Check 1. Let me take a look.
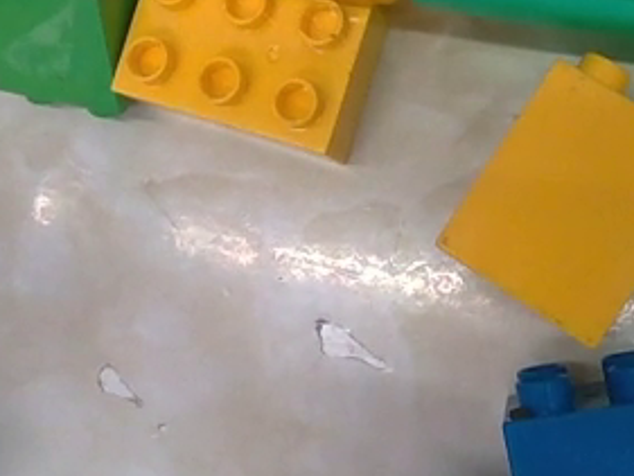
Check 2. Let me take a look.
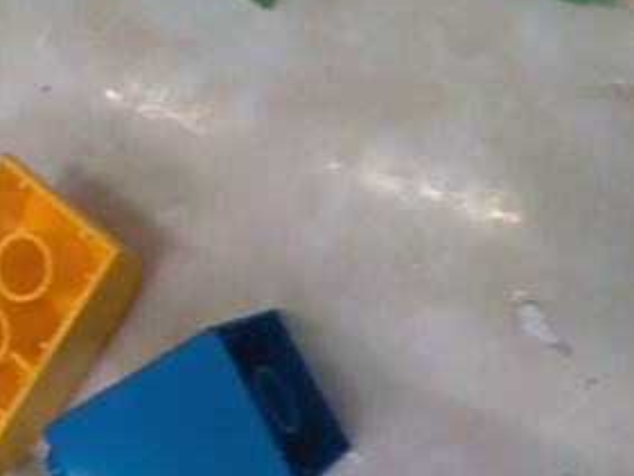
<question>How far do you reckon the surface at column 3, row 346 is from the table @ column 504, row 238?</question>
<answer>The vector from the surface at column 3, row 346 to the table @ column 504, row 238 has a length of 9.7 cm.</answer>
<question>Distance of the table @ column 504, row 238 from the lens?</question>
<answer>The table @ column 504, row 238 lies at roughly 16.5 cm from the camera.</answer>
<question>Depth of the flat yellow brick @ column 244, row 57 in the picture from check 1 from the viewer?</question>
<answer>The flat yellow brick @ column 244, row 57 in the picture from check 1 has a depth from the camera of 17.4 cm.</answer>
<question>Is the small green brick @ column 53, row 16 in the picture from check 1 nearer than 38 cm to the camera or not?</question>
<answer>yes</answer>
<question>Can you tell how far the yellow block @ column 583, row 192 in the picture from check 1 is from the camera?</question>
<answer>The camera sees the yellow block @ column 583, row 192 in the picture from check 1 at a depth of 14.7 cm.</answer>
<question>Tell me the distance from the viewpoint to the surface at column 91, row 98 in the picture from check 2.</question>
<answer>Measured from the camera, the surface at column 91, row 98 in the picture from check 2 is 18.9 cm away.</answer>
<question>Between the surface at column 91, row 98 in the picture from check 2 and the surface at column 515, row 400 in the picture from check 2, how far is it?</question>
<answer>The real-world distance between the surface at column 515, row 400 in the picture from check 2 and the surface at column 91, row 98 in the picture from check 2 is approximately 10.7 cm.</answer>
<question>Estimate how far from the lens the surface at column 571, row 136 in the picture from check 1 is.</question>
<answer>The distance between the lens and the surface at column 571, row 136 in the picture from check 1 is 14.8 cm.</answer>
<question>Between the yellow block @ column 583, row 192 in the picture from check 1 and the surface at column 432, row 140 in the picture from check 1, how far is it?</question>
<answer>The real-world distance between the surface at column 432, row 140 in the picture from check 1 and the yellow block @ column 583, row 192 in the picture from check 1 is approximately 4.4 cm.</answer>
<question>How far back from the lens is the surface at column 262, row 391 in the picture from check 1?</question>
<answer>From the lens, the surface at column 262, row 391 in the picture from check 1 is about 19.1 cm away.</answer>
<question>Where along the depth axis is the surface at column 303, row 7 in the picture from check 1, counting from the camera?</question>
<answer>The estimated depth of the surface at column 303, row 7 in the picture from check 1 from the camera is 17.0 cm.</answer>
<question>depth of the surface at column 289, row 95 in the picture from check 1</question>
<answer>The distance between the lens and the surface at column 289, row 95 in the picture from check 1 is 17.2 cm.</answer>
